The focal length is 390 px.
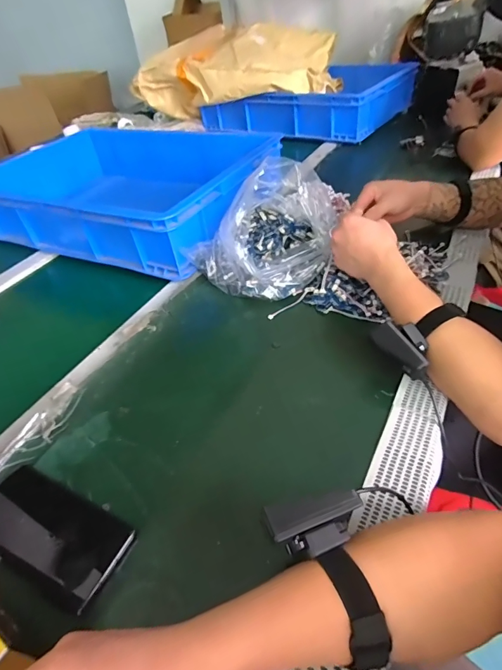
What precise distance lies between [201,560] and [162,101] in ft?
4.508

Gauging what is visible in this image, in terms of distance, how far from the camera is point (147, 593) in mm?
329

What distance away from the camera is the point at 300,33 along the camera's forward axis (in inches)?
48.60

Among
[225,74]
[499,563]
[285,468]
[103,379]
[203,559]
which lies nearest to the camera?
[499,563]

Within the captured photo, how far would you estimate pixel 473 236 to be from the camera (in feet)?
2.271

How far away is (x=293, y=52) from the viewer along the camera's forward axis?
4.179ft

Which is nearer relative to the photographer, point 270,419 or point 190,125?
point 270,419

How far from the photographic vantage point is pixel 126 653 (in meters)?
0.213

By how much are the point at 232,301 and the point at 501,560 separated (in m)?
0.452

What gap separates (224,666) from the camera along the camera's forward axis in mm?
222

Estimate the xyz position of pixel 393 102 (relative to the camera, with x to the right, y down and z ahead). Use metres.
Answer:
(0.405, -0.661, 1.102)

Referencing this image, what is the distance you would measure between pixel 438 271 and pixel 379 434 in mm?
331

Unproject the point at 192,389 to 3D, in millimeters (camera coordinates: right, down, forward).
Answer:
(-74, 68, 487)

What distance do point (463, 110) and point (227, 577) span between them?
119.8 centimetres

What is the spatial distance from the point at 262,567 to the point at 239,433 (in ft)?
0.437

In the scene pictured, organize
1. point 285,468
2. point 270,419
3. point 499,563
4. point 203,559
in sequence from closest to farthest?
point 499,563 < point 203,559 < point 285,468 < point 270,419

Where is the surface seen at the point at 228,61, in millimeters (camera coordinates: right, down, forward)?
(-67, -809, 1147)

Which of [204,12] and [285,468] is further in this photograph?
[204,12]

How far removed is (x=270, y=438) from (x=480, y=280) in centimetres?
93.0

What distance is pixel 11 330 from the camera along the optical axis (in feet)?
2.547

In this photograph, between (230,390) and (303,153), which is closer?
(230,390)

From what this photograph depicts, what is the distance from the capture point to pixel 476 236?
693mm

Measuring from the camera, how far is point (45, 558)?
51.0 centimetres
